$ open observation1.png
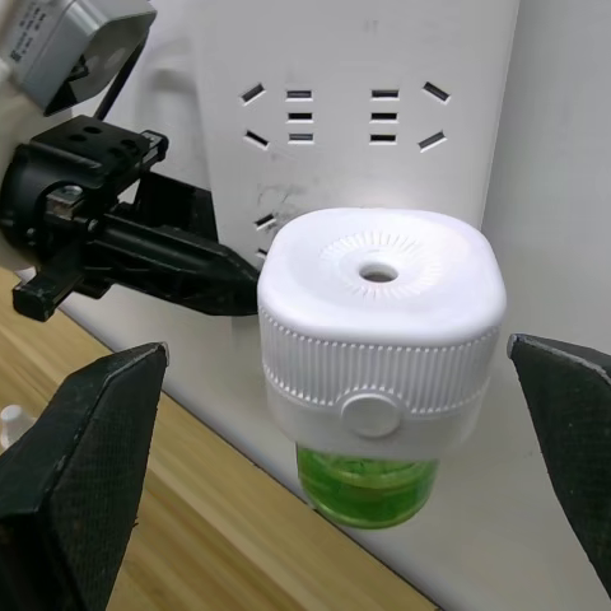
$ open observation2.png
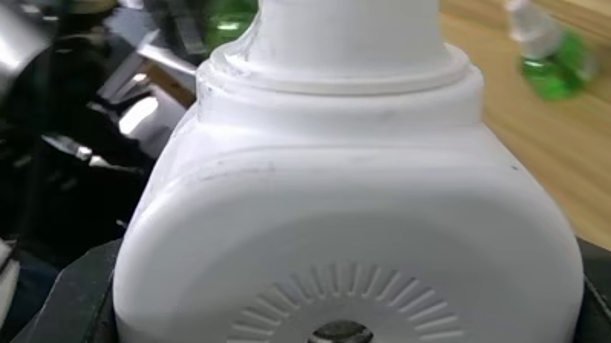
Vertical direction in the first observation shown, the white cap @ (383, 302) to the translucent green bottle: down.
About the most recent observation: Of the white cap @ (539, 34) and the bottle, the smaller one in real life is the white cap.
